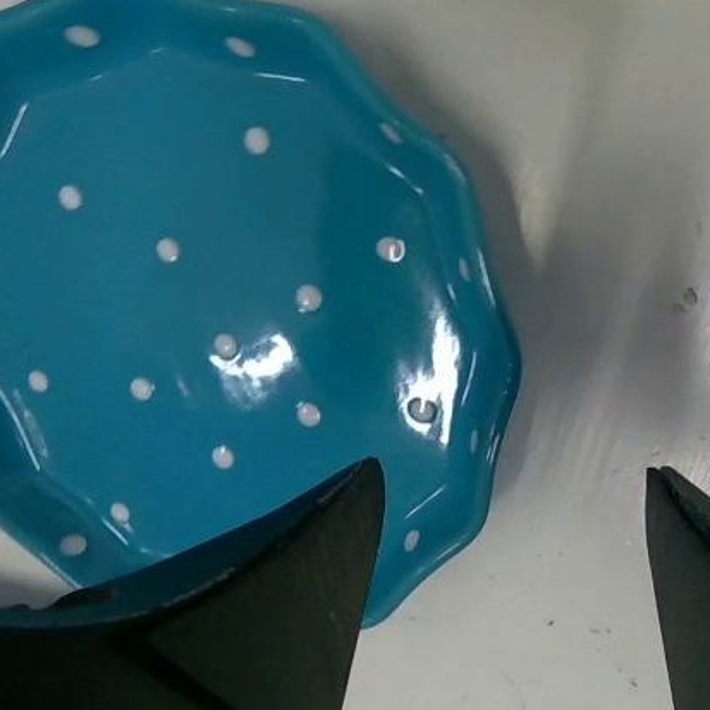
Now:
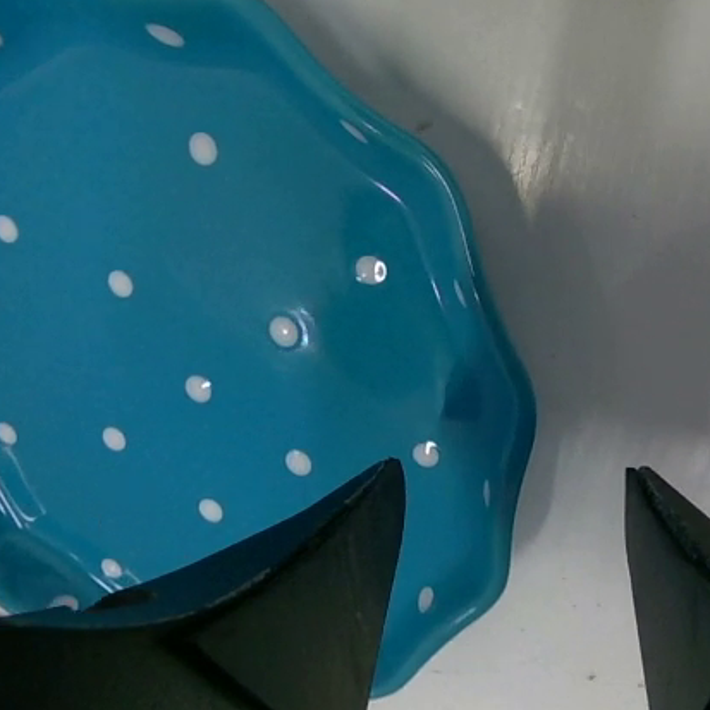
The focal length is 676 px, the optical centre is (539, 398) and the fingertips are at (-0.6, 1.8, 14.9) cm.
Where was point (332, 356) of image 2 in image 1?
[346, 321]
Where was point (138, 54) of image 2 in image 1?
[213, 60]
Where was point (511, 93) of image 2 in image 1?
[513, 115]
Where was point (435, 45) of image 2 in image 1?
[460, 72]
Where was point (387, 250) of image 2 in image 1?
[406, 233]
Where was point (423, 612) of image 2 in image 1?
[410, 551]
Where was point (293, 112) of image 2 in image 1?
[338, 115]
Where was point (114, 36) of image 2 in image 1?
[194, 45]
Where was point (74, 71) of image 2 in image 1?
[155, 71]
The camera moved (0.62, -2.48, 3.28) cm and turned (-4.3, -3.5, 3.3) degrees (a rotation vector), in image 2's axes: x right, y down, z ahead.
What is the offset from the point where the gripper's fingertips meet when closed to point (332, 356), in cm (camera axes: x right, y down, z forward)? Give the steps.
Same point in image 1: (346, 321)
Lens distortion: small
Corrected for the turn = (346, 321) rotated by (4.3, 3.5, -3.3) degrees = (383, 281)
Disparity in y = 281 - 356 = -75 px
Pixels from centre = 281 - 398 = -117 px
Depth = (focal length × move down - pixels from centre × move ahead) / disparity = (676 × (-2.48) - (-117) × 3.28) / (-75) = (-1676.48 - (-383.76)) / (-75) = -1292.72 / (-75) = 17.2 cm
Right of the camera = (x - centre x) × depth / focal length = (332 - 539) × 17.2 / 676 = -5.3 cm
Down from the camera = (y - centre y) × depth / focal length = (356 - 398) × 17.2 / 676 = -1.1 cm
Offset = (right, down, depth) - fingertips = (-5.3, -1.1, 17.2) - (-0.6, 1.8, 14.9) = (-4.7, -2.9, 2.3) cm
Between the fingers? no
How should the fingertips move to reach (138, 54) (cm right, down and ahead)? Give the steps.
Same point in image 1: (213, 60)
Lens distortion: small
Corrected for the turn = (213, 60) rotated by (4.3, 3.5, -3.3) degrees = (230, 24)
Disparity in x = 230 - 138 = 92 px
Pixels from centre = 230 - 539 = -309 px
Depth = (focal length × move right - pixels from centre × move ahead) / disparity = (676 × 0.62 - (-309) × 3.28) / 92 = (419.12 - (-1013.52)) / 92 = 1432.64 / 92 = 15.6 cm
Right of the camera ≈ -9.4 cm
Down from the camera ≈ -8.1 cm
Offset = (right, down, depth) - fingertips = (-9.4, -8.1, 15.6) - (-0.6, 1.8, 14.9) = (-8.8, -9.9, 0.7) cm
Between the fingers? no
